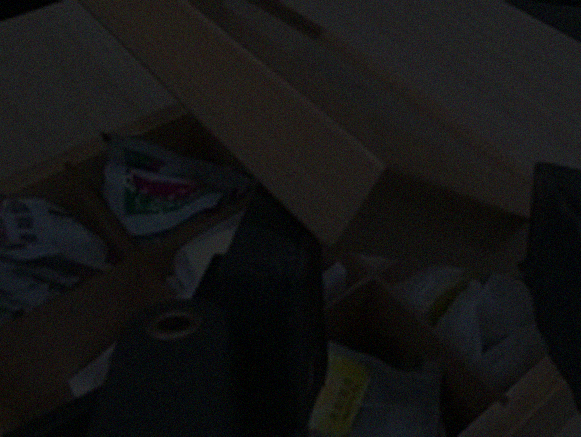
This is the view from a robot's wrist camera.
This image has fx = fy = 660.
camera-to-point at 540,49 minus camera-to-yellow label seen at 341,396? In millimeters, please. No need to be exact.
244 mm
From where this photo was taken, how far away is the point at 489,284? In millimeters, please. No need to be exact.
259 mm
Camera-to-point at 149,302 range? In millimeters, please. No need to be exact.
298 mm
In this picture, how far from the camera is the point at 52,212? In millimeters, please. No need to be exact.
304 mm
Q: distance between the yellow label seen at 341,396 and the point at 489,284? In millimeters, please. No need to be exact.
73 mm
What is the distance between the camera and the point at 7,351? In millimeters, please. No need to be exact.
268 mm
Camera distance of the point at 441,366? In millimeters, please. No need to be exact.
248 mm
